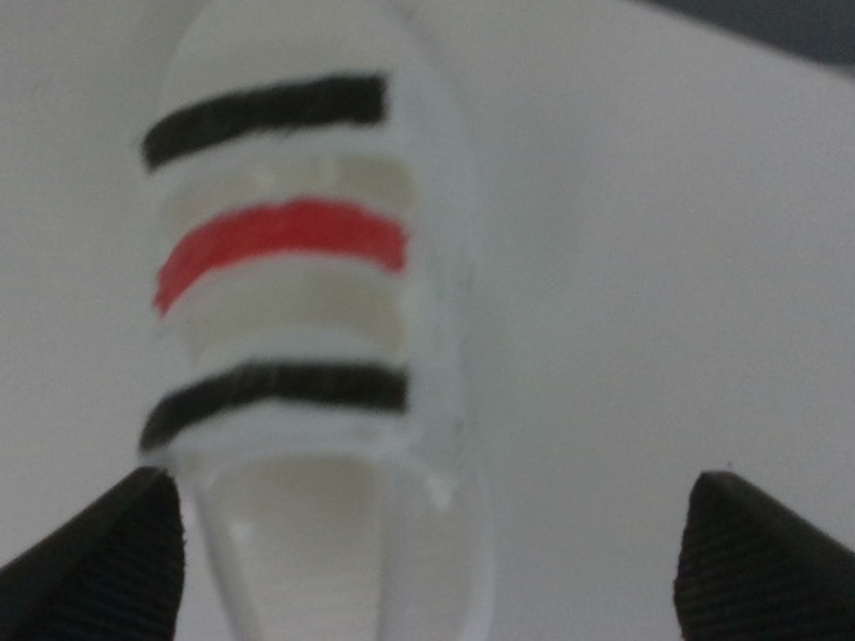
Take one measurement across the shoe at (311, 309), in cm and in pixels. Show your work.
Real size ≈ 6.1 cm
Edges: (153, 309), (456, 309)
Size in the image = 456 − 153 = 303 px
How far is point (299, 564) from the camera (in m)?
0.156
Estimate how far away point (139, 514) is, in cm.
10.4
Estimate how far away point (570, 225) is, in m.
0.168
